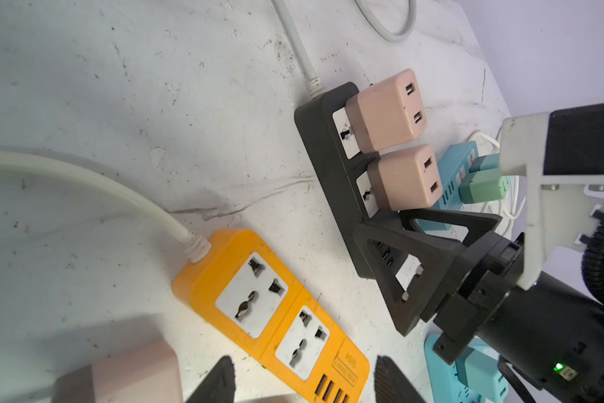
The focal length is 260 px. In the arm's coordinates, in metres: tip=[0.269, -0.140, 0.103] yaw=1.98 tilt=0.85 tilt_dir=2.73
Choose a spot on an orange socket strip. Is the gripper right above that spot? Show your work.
Orange socket strip: pixel (240, 287)
Going straight down, the gripper lands at: (237, 333)
Error right in the image ≈ 0.001 m
Error up in the image ≈ 0.023 m
Image right, in the arm's axes = (cos(yaw), sin(yaw)) = (cos(1.98), sin(1.98)) = (-0.398, 0.917)
Image up, in the arm's axes = (-sin(yaw), cos(yaw)) = (-0.917, -0.398)
Move = error right × image right + error up × image up = 0.001 × (-0.398, 0.917) + 0.023 × (-0.917, -0.398) = (-0.021, -0.008) m
Goal = tip + move = (0.269, -0.140) + (-0.021, -0.008) = (0.248, -0.148) m
Length of the move = √((-0.021)² + (-0.008)²) = 0.022 m
Lined up (within 0.02 m)? 0.022 ≥ 0.02, so no
